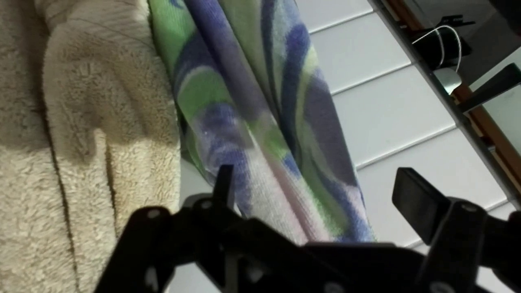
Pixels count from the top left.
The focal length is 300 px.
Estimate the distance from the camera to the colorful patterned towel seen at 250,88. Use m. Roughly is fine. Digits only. 0.18
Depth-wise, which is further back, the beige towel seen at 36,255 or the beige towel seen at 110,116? beige towel seen at 110,116
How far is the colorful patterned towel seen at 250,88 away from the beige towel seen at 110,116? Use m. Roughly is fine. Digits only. 0.08
